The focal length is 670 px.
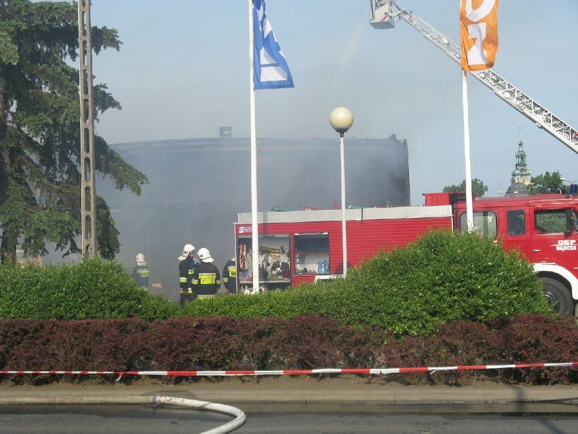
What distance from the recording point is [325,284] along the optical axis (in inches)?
423

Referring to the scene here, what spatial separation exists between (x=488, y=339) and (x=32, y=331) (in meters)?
6.48

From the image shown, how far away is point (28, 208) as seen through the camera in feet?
58.5

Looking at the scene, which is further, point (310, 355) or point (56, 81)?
point (56, 81)

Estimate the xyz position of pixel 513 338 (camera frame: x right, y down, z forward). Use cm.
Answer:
(298, 161, 894)

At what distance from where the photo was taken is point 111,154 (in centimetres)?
1931

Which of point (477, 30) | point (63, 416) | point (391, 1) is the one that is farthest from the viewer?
point (391, 1)

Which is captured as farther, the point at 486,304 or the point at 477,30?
the point at 477,30

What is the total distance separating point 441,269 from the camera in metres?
9.81

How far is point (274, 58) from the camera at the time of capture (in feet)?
42.0

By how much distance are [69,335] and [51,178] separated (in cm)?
1026

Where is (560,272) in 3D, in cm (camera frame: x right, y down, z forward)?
(564, 115, 1398)

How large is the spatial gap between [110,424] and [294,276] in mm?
9280

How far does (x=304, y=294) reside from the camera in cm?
1029

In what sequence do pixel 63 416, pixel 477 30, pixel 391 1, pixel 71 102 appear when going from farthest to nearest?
pixel 391 1 → pixel 71 102 → pixel 477 30 → pixel 63 416

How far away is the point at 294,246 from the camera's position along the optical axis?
666 inches

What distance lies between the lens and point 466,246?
33.1 feet

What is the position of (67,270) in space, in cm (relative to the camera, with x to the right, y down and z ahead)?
(-352, 85, 1070)

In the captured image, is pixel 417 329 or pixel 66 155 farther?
pixel 66 155

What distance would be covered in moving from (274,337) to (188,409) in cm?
162

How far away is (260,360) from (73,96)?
11185 millimetres

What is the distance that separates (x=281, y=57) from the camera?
12.8 metres

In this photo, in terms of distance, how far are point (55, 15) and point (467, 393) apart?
14530 mm
